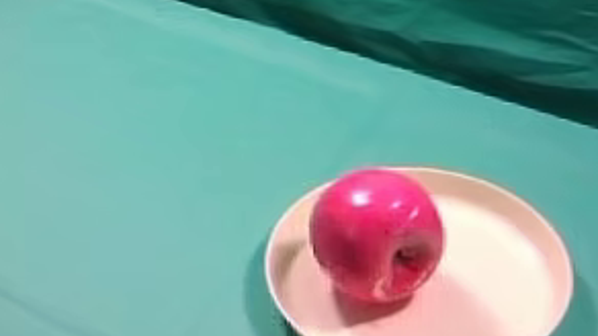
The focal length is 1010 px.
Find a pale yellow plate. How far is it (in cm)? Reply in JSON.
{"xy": [510, 287], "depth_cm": 62.8}
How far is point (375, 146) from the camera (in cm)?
75.2
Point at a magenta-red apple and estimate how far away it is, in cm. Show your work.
Position in the image: (379, 236)
Endpoints: (341, 176), (414, 292)
Span in the image = √((414 − 341)² + (292 − 176)²) = 137 px
Actual span ≈ 8.2 cm
Distance from the camera = focal length × actual span / span in the image = 1010 × 8.2 / 137 = 60.5 cm
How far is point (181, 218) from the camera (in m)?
0.694
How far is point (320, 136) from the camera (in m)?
0.765
